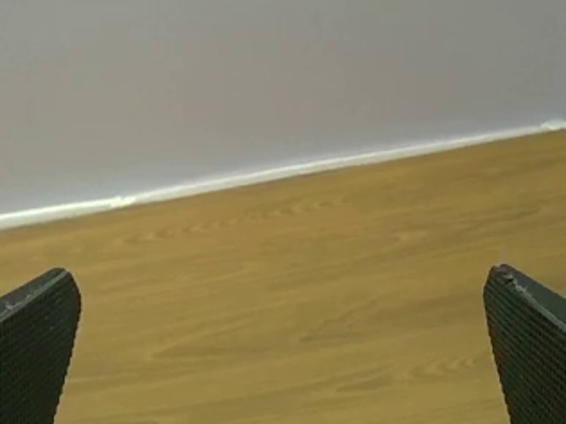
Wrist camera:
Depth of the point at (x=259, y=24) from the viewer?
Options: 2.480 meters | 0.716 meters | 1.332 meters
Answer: 0.716 meters
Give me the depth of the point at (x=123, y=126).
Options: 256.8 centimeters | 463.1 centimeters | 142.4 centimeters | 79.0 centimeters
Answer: 79.0 centimeters
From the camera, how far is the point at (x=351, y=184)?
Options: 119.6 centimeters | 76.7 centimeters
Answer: 76.7 centimeters
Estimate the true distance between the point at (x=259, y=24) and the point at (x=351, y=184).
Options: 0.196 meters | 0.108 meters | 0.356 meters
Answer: 0.196 meters
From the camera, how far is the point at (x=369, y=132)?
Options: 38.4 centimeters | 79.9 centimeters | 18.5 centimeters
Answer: 79.9 centimeters
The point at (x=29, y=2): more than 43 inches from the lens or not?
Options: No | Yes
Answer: No
